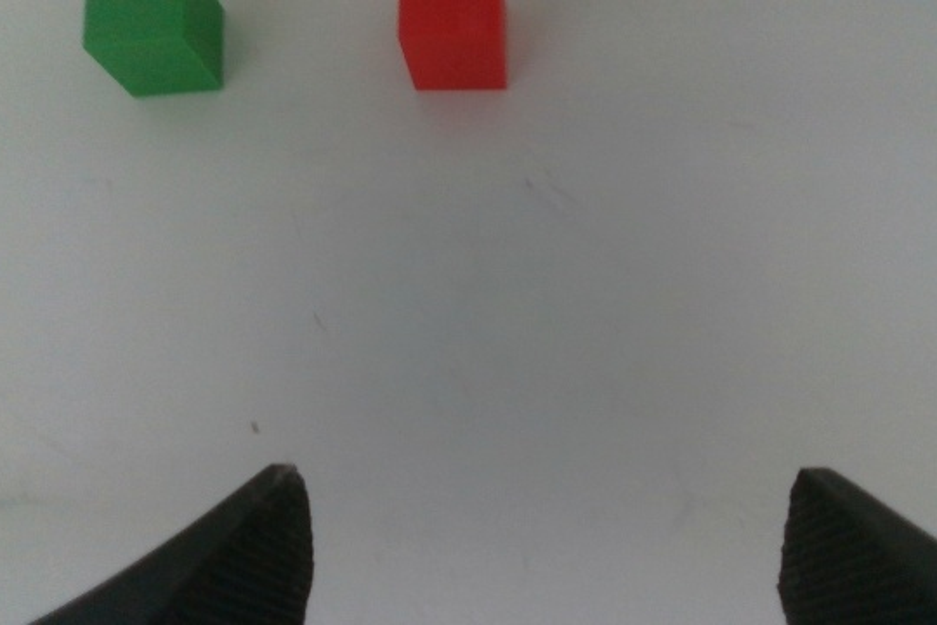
Distance and direction, both horizontal and vertical, from the gripper's aim to the green cube at [157, 42] (centimeters)? Use a full sentence. -> To point right at the green cube at [157, 42], I need to shift 18.1 centimeters to the left and 6.0 centimeters up.
Left or right: which way must the jaws travel to line up with the red cube at [455, 42]? Use a full sentence. -> To bring the tool in line with the red cube at [455, 42], nudge it left.
Would moving the gripper 10 centimeters in its pointing direction leave it still before the red cube at [455, 42]? Reply YES or NO. -> YES
